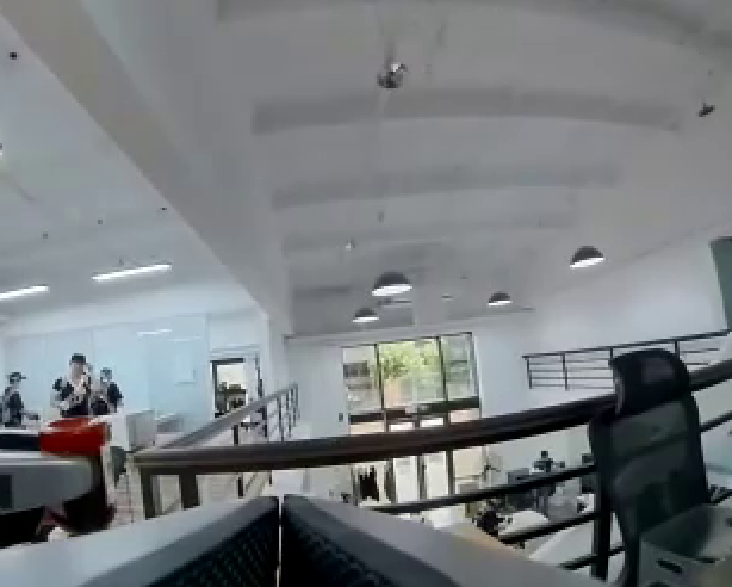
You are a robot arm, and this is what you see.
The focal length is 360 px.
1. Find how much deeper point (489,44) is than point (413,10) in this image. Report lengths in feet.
1.6ft.
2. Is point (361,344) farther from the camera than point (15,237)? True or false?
True.
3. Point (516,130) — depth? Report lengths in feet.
14.1ft.
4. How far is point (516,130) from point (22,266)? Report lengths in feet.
26.8ft.
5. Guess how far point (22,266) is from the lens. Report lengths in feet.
15.6ft.
